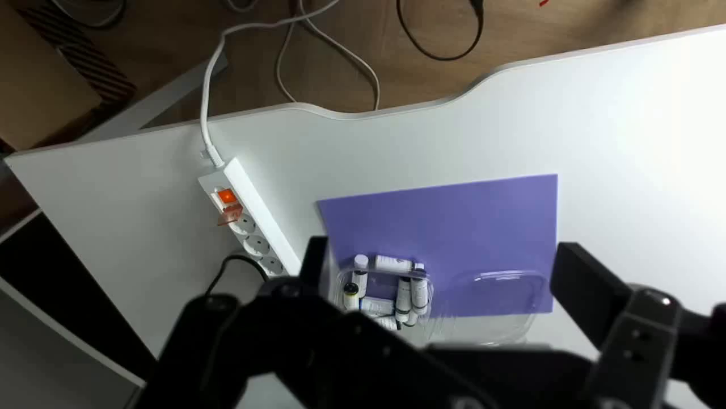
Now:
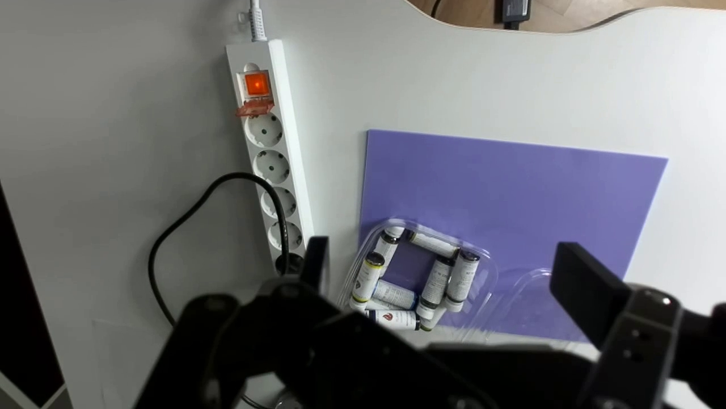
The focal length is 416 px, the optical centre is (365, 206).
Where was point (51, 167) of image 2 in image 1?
[120, 264]
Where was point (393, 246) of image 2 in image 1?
[364, 276]
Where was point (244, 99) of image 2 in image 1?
[222, 207]
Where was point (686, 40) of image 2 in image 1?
[539, 88]
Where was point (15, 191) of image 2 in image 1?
[103, 282]
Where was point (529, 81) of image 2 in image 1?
[425, 144]
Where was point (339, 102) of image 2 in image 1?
[291, 187]
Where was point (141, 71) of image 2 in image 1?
[153, 195]
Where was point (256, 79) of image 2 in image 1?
[225, 193]
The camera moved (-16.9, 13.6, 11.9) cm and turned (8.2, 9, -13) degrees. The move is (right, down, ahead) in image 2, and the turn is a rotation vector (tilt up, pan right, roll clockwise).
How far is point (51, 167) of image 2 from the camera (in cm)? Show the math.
Match in image 1: (120, 264)
Lens distortion: small
With the camera's turn undone = (120, 264) rotated by (-8.2, -9, 13) degrees = (0, 263)
Parallax in y = 263 - 167 = 96 px
Pixels from centre = 263 - 206 = 57 px
Depth = (focal length * move down - pixels from centre * move ahead) / parallax = (416 * 13.6 - 57 * 11.9) / 96 = (5657.6 - 678.3) / 96 = 4979.3 / 96 = 51.9 cm
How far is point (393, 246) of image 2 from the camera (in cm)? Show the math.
Match in image 1: (364, 276)
Lens distortion: small
With the camera's turn undone = (364, 276) rotated by (-8.2, -9, 13) degrees = (274, 331)
Parallax in x = 274 - 393 = -119 px
Pixels from centre = 274 - 365 = -91 px
Depth = (focal length * move right - pixels from centre * move ahead) / parallax = (416 * (-16.9) - (-91) * 11.9) / (-119) = (-7030.4 - (-1082.9)) / (-119) = -5947.5 / (-119) = 50.0 cm
